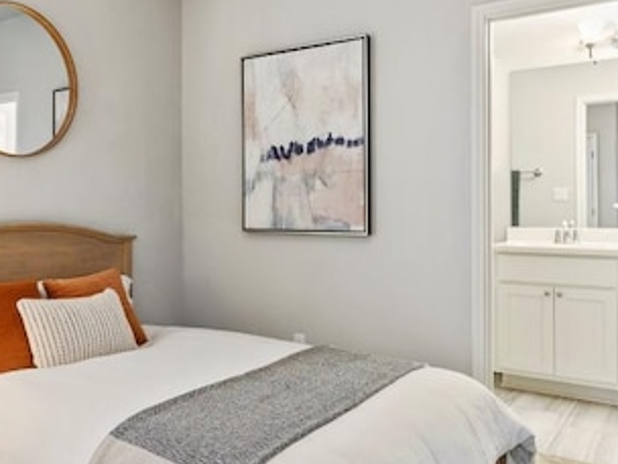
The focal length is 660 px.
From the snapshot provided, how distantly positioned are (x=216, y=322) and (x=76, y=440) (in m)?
2.31

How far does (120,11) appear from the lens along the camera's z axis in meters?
3.80

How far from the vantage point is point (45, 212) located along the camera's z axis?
337cm

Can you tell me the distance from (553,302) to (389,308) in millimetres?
1355

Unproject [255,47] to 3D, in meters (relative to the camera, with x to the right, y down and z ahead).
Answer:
(-0.34, -1.13, 3.98)

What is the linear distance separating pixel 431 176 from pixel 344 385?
58.2 inches

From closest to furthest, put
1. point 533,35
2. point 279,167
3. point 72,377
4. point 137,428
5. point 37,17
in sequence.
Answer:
point 137,428, point 72,377, point 37,17, point 279,167, point 533,35

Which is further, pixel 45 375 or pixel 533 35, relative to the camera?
pixel 533 35

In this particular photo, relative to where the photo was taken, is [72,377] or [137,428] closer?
[137,428]

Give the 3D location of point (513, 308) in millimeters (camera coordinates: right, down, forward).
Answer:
(1290, 485, 4576)

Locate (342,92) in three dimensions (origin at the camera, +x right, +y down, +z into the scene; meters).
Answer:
(0.17, -0.77, 3.68)

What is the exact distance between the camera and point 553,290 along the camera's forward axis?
445cm

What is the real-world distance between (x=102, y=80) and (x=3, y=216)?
1.05 meters

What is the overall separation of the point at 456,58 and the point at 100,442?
251 centimetres

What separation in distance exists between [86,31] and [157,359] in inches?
78.6

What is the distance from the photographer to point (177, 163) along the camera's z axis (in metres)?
4.29

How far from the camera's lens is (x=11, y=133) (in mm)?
3142

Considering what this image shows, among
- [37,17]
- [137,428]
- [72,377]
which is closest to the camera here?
[137,428]

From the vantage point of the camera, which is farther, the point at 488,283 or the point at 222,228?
the point at 222,228

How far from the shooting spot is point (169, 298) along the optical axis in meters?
4.25

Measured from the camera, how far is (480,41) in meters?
3.33

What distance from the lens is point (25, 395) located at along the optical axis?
7.12 ft

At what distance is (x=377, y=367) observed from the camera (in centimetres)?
264
